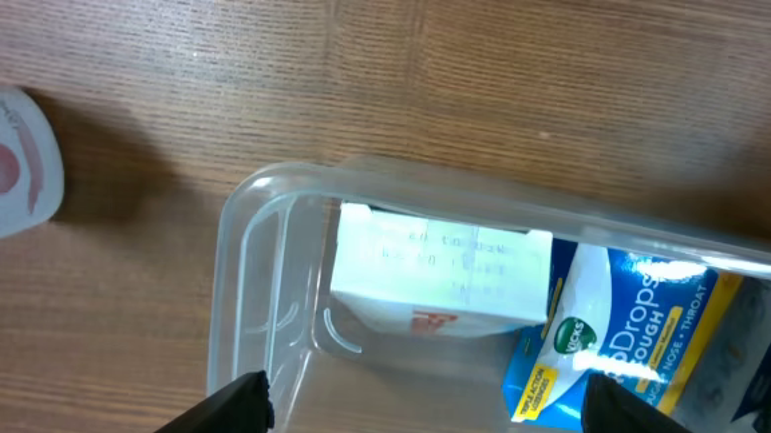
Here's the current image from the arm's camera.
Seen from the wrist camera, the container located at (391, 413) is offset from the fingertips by 2.2 centimetres left.
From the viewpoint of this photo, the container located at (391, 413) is 25.2 centimetres away.
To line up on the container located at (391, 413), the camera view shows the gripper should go down.
